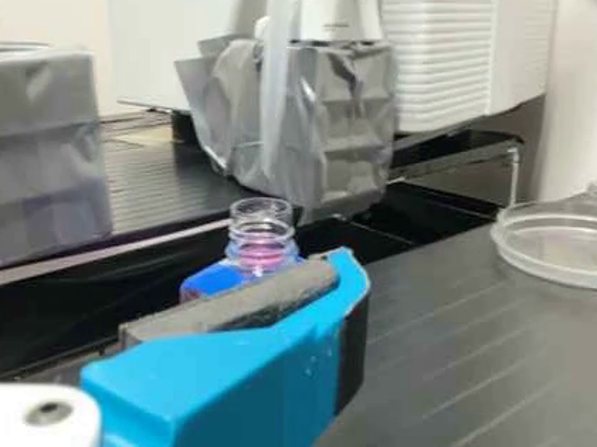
**Question:** is the surface at (559, 368) closer than 5 in to the camera
Write 1 for yes and 0 for no.
**Answer:** 0

**Question:** So how far away from us is the surface at (366, 39) in this picture in inches? Use a full sentence.
**Answer:** The camera is separated from the surface at (366, 39) by 17.2 in.

**Question:** Need to know if the surface at (583, 10) is further from the camera than the surface at (156, 227). Write 1 for yes and 0 for no.
**Answer:** 1

**Question:** Would the surface at (321, 31) be farther from the viewpoint than the surface at (549, 98)? Write 1 for yes and 0 for no.
**Answer:** 0

**Question:** The surface at (559, 368) and the surface at (583, 10): distance in inches? Use a full sentence.
**Answer:** distance from the surface at (559, 368) to the surface at (583, 10) is roughly 22.6 in

**Question:** Looking at this photo, what's the depth of the surface at (362, 179) in inches? Use a full sentence.
**Answer:** The surface at (362, 179) lies at roughly 18.8 in from the camera.

**Question:** how far away is the surface at (549, 98) from the surface at (321, 31)
Use inches. Use a full sentence.
**Answer:** The segment joining the surface at (321, 31) and the surface at (549, 98) has a length of 16.0 in.

